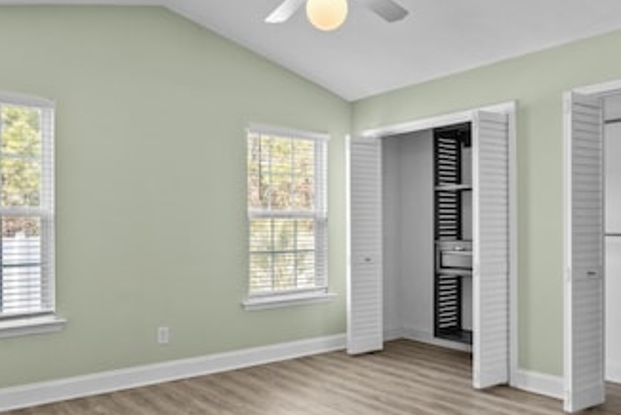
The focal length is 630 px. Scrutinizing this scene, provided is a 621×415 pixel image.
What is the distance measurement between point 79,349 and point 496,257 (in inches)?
122

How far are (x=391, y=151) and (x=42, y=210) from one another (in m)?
3.54

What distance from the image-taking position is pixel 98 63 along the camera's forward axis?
460cm

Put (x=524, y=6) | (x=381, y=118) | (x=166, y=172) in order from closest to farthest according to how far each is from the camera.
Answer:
(x=524, y=6)
(x=166, y=172)
(x=381, y=118)

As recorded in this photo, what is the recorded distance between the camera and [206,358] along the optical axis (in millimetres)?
5036

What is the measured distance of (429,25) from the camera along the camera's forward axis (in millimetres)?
4485

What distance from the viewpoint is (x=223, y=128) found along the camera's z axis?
17.2 feet

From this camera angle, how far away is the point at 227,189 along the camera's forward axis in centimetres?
524

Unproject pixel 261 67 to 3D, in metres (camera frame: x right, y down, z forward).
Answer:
(-0.43, -1.22, 5.54)

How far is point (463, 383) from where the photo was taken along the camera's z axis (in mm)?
4702

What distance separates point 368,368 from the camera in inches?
205

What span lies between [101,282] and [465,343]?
3332mm

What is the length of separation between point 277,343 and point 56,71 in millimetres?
2836

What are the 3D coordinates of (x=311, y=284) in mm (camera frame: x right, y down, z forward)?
(9, 731, 5863)

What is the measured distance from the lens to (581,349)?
4.05 meters

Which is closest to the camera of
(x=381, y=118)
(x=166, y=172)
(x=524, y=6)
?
(x=524, y=6)

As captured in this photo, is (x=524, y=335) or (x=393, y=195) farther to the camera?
(x=393, y=195)

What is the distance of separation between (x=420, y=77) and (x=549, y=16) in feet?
4.59

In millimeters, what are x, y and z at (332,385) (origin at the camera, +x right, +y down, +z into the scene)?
(165, 1348, 4673)

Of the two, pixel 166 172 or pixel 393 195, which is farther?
pixel 393 195

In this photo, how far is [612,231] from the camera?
15.9ft

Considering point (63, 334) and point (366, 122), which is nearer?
point (63, 334)

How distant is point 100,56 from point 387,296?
3.62 metres
